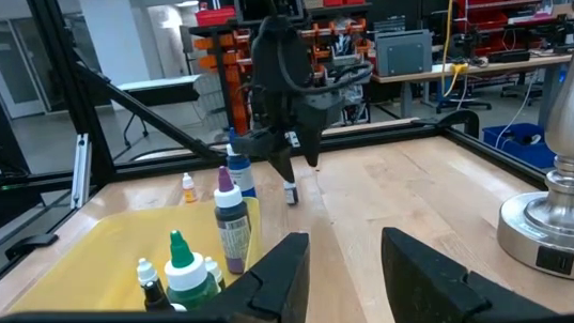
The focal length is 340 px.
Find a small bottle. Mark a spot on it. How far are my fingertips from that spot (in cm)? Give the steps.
Where the fingertips would meet: pixel (346, 240), depth ~ 10.9 cm
Small bottle: pixel (231, 206), depth ~ 35.0 cm
Forward = object depth - fingertip depth = 35.0 - 10.9 = 24.1 cm
Right of the fingertips ~ -9.4 cm
Down from the fingertips ~ 0.7 cm
Straight-line distance = sqrt(forward**2 + right**2 + down**2) = sqrt(24.1**2 + (-9.4)**2 + 0.7**2) = 25.9 cm
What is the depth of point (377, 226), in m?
0.445
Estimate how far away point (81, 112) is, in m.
0.658
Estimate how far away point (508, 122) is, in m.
3.202
